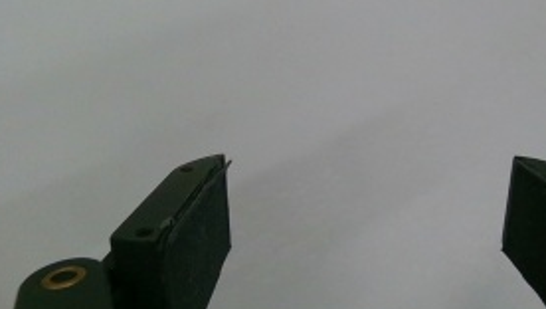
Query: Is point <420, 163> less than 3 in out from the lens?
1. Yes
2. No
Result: 2. No
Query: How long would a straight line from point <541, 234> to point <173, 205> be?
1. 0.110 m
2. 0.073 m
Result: 2. 0.073 m
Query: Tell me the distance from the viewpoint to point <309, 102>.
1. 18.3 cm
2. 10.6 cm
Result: 1. 18.3 cm
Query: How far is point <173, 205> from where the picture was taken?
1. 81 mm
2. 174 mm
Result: 1. 81 mm
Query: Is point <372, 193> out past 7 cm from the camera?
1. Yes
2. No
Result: 1. Yes
